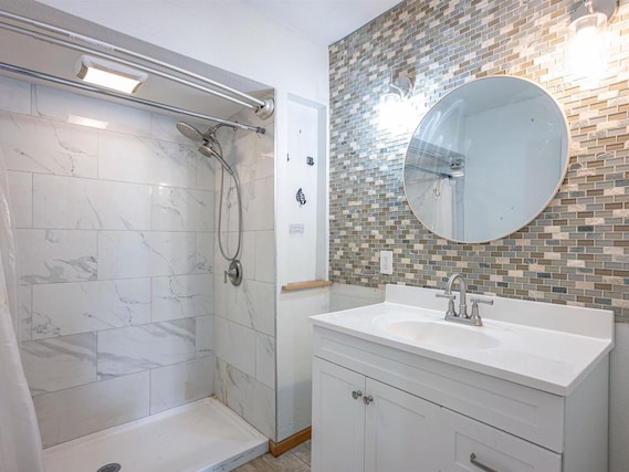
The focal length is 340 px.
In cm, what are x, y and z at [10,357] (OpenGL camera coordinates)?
(-98, -39, -109)

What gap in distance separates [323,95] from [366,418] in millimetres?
1769

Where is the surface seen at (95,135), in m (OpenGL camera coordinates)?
(-1.30, 0.60, -2.01)

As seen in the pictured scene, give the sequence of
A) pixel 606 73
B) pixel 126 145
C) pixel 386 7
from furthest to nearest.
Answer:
pixel 126 145, pixel 386 7, pixel 606 73

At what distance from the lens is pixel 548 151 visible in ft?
4.04

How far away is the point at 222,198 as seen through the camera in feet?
7.79

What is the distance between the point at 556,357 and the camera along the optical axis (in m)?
0.96

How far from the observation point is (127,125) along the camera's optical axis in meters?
2.12

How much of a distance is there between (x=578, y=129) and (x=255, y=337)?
1824 mm

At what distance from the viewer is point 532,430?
818 mm

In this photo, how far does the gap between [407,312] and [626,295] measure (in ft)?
2.54

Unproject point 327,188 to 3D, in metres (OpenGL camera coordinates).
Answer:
(0.08, 0.30, -2.11)

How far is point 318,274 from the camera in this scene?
2109mm

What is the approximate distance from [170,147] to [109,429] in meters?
1.80

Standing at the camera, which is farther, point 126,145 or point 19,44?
point 126,145

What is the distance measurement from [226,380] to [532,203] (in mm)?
2117

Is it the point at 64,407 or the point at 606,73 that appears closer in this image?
the point at 606,73

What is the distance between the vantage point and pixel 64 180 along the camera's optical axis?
6.29 feet

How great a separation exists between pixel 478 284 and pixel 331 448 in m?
0.90

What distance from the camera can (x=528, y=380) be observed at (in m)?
0.82

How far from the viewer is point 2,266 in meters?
1.15

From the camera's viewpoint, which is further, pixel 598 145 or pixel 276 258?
pixel 276 258

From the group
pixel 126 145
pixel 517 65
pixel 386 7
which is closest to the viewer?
pixel 517 65
